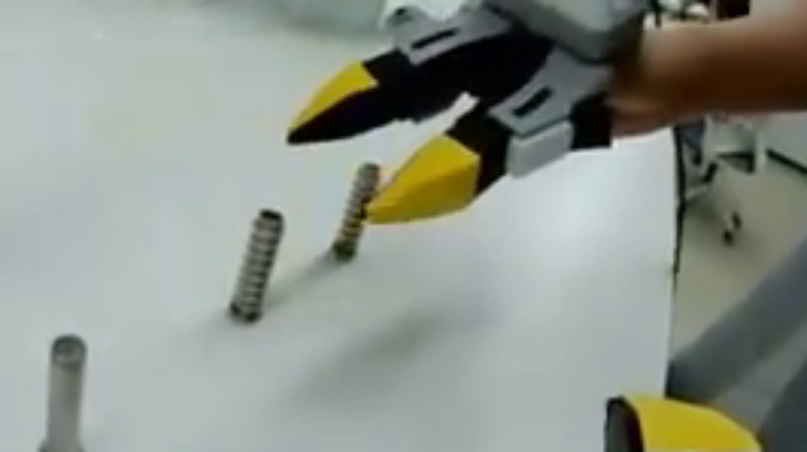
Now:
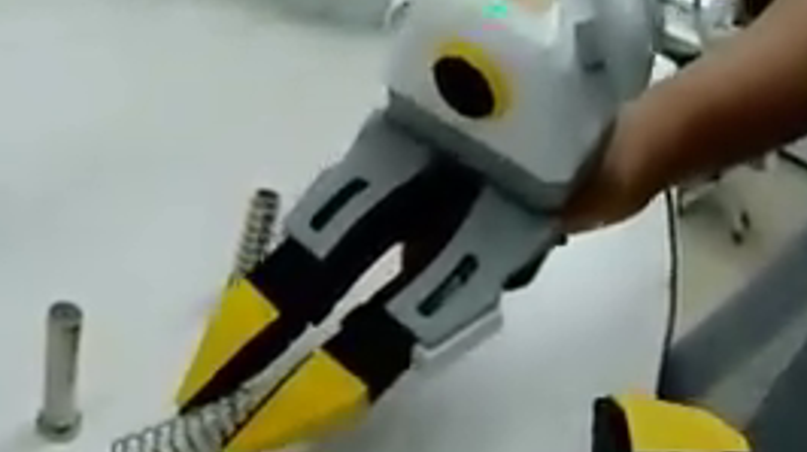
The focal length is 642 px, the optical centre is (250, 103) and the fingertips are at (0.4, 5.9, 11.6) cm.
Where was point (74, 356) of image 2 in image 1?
[77, 390]
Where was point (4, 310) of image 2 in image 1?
[3, 338]
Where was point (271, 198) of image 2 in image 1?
[275, 220]
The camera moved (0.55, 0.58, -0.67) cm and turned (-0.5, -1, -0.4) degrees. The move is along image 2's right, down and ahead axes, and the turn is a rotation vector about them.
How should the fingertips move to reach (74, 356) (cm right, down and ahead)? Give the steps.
Match in image 1: (77, 390)
Lens distortion: too large to triangulate
Estimated depth ≈ 18.9 cm
Right of the camera ≈ -5.6 cm
Down from the camera ≈ 8.1 cm
Offset = (right, down, depth) - fingertips = (-5.6, 8.1, 18.9) - (0.4, 5.9, 11.6) = (-6.0, 2.2, 7.3) cm
Would closing now pinch that exact spot? no
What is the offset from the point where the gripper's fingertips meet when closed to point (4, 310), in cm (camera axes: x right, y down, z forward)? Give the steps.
Match in image 1: (3, 338)
Lens distortion: too large to triangulate
Estimated depth ≈ 25.4 cm
Right of the camera ≈ -10.7 cm
Down from the camera ≈ 9.0 cm
Offset = (right, down, depth) - fingertips = (-10.7, 9.0, 25.4) - (0.4, 5.9, 11.6) = (-11.1, 3.1, 13.8) cm
Would closing now pinch that exact spot? no
